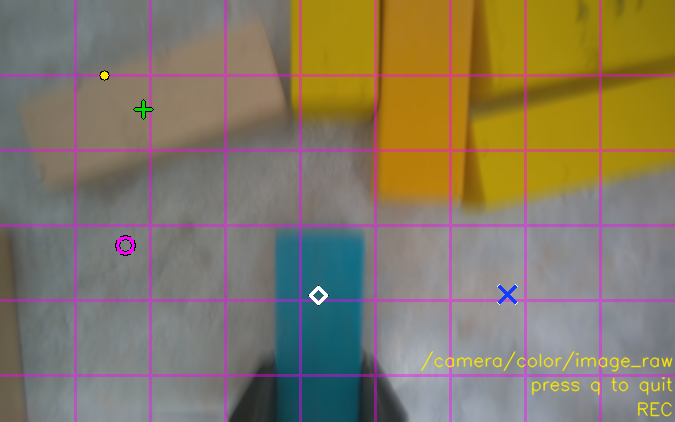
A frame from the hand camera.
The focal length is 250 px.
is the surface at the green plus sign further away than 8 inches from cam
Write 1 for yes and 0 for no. 0
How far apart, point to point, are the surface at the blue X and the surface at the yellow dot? roughly 6.1 inches
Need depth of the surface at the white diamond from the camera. roughly 3.1 inches
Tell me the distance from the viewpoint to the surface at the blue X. roughly 3.9 inches
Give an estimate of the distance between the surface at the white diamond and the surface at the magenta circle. roughly 2.9 inches
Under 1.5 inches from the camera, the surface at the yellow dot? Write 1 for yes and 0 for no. 0
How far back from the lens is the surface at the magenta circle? roughly 3.5 inches
